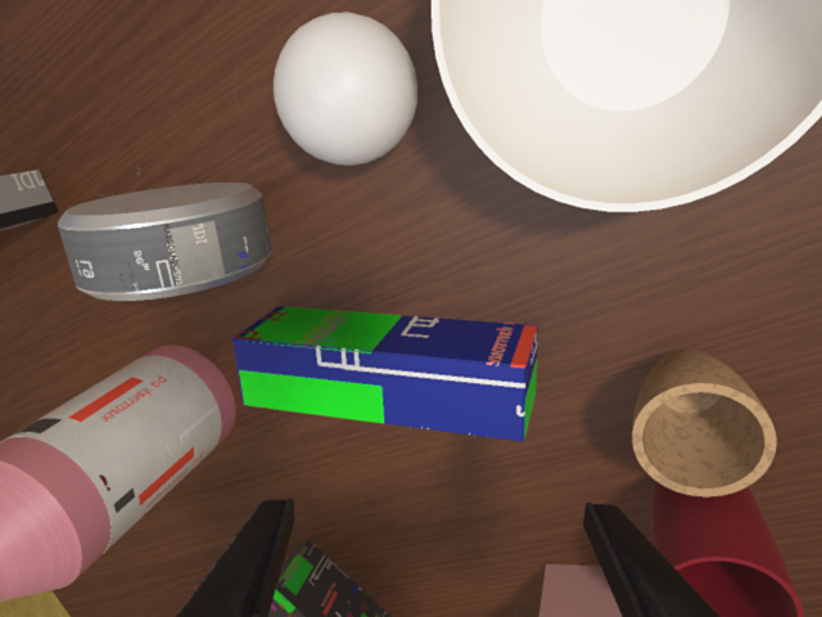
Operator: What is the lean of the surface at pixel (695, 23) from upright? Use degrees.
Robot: Around 90°.
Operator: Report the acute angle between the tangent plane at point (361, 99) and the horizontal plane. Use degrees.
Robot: Around 36°.
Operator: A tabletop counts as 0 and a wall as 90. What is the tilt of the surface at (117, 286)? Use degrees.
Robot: Around 6°.
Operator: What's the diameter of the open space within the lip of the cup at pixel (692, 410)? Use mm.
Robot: Around 41mm.
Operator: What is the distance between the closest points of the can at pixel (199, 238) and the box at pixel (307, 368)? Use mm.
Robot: Around 31mm.
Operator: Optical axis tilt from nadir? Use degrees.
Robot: Around 27°.
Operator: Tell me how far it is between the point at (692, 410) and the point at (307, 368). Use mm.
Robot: Around 173mm.
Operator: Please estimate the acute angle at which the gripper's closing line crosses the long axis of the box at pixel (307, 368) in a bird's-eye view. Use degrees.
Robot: Around 4°.
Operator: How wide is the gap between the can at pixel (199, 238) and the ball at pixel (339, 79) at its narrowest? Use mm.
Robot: Around 33mm.
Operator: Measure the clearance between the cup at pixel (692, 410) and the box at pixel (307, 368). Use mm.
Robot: Around 42mm.
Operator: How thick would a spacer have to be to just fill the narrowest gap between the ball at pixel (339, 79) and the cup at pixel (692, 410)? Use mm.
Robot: Around 138mm.
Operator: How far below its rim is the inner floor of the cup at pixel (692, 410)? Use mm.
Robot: Around 45mm.
